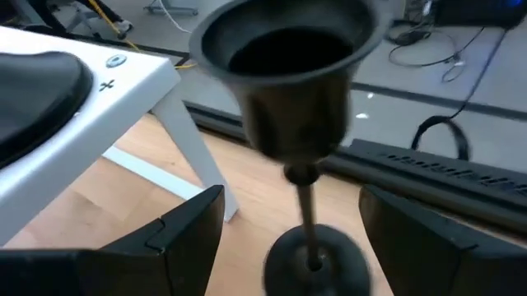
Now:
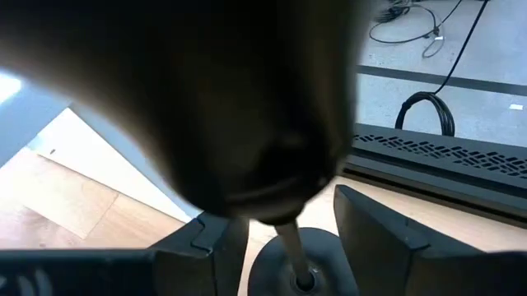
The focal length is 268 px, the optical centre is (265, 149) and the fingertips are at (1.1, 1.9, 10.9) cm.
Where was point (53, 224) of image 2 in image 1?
[98, 207]
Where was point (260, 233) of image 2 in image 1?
[276, 226]
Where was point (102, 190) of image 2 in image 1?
[142, 182]
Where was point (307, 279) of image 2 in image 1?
[316, 263]
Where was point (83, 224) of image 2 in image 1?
[122, 208]
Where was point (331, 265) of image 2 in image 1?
[338, 256]
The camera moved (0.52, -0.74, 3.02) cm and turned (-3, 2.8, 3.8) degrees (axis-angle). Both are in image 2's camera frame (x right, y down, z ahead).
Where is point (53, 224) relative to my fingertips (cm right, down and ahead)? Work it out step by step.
Match in image 1: (98, 207)
Lens distortion: small
Corrected for the turn = (98, 207) rotated by (3, -2.8, -3.8) degrees = (85, 206)
Shift in x = 85 - 53 = 32 px
Pixels from centre = 85 - 265 = -180 px
Depth = (focal length * move right - pixels from centre * move ahead) / shift = (268 * 0.52 - (-180) * 3.02) / 32 = (139.36 - (-543.6)) / 32 = 682.96 / 32 = 21.3 cm
Right of the camera ~ -17.1 cm
Down from the camera ~ 6.0 cm
From the fingertips = (right, down, depth) - fingertips = (-17.1, 6.0, 21.3) - (1.1, 1.9, 10.9) = (-18.2, 4.1, 10.4) cm
Would the fingertips close on that exact spot? no
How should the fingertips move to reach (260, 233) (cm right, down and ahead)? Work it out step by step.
Match in image 1: (276, 226)
Lens distortion: small
Corrected for the turn = (276, 226) rotated by (3, -2.8, -3.8) degrees = (267, 210)
Shift in y = 210 - 233 = -23 px
Pixels from centre = 210 - 149 = 61 px
Depth = (focal length * move down - pixels from centre * move ahead) / shift = (268 * (-0.74) - 61 * 3.02) / (-23) = (-198.32 - 184.22) / (-23) = -382.54 / (-23) = 16.6 cm
Right of the camera = (x - centre x) * depth / focal length = (260 - 265) * 16.6 / 268 = -0.3 cm
Down from the camera = (y - centre y) * depth / focal length = (233 - 149) * 16.6 / 268 = 5.2 cm
From the fingertips = (right, down, depth) - fingertips = (-0.3, 5.2, 16.6) - (1.1, 1.9, 10.9) = (-1.4, 3.3, 5.7) cm
Would the fingertips close on that exact spot? no
